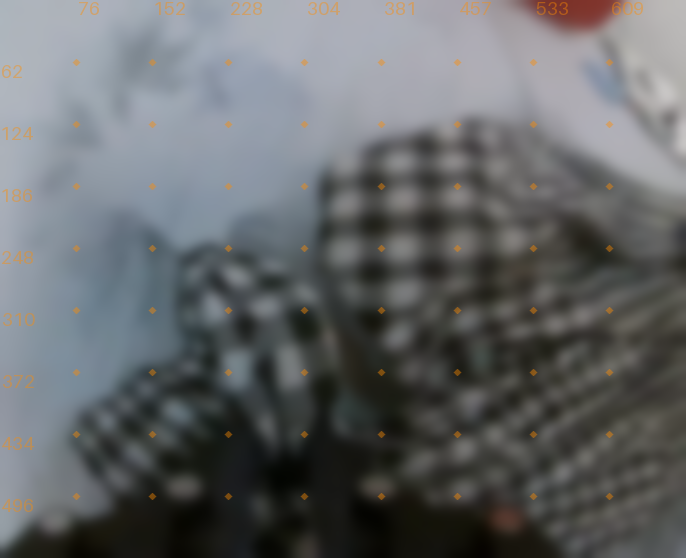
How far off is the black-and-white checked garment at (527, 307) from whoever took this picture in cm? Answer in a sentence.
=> I'd estimate 17.5 cm.
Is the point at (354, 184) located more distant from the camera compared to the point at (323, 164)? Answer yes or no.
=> No
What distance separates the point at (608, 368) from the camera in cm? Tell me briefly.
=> Approximately 18.7 cm.
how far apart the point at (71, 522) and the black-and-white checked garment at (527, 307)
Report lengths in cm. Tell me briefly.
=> 18.0 cm
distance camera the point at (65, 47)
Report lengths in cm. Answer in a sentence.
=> It's 18.0 cm away.
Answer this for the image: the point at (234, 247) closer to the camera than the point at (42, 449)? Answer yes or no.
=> No
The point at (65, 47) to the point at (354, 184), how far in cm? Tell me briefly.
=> Just about 19.3 cm.
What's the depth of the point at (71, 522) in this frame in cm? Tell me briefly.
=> Around 5.7 cm.
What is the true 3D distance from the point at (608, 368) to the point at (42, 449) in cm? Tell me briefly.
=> About 26.7 cm, straight-line.
